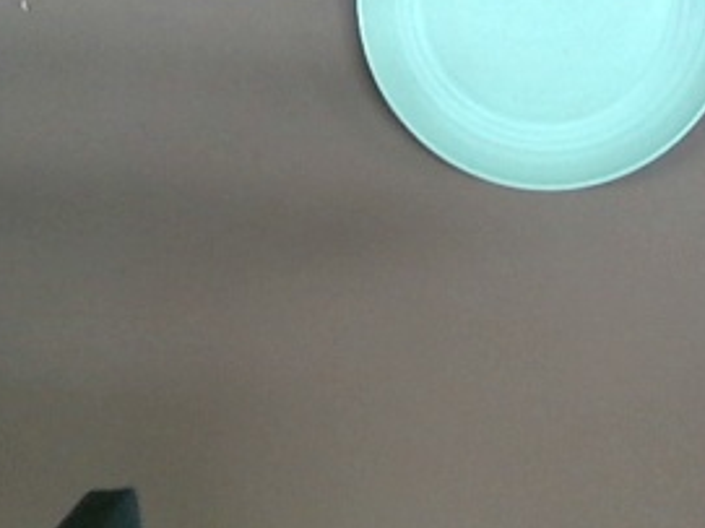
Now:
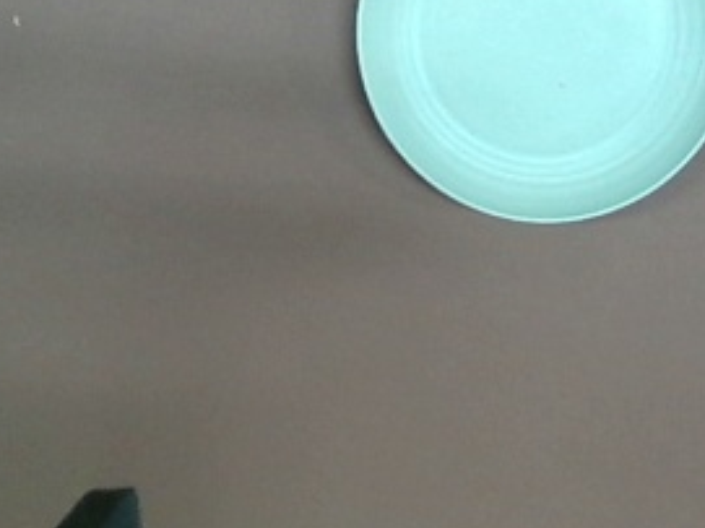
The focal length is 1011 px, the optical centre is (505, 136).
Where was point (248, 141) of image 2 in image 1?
[255, 117]
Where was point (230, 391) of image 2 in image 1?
[247, 366]
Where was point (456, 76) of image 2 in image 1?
[459, 45]
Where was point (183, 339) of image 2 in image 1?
[199, 315]
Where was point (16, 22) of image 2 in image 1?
[24, 5]
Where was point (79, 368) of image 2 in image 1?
[98, 346]
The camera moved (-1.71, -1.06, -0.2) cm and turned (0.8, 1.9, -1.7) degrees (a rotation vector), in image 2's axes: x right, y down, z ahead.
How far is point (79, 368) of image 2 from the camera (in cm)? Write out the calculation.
Same point in image 1: (98, 346)
Lens distortion: small
Corrected for the turn = (98, 346) rotated by (-0.8, -1.9, 1.7) degrees = (51, 351)
Shift in x = 51 - 79 = -28 px
Pixels from centre = 51 - 505 = -454 px
Depth = (focal length · move right - pixels from centre · move ahead) / shift = (1011 · (-1.71) - (-454) · (-0.2)) / (-28) = (-1728.81 - 90.8) / (-28) = -1819.61 / (-28) = 65.0 cm
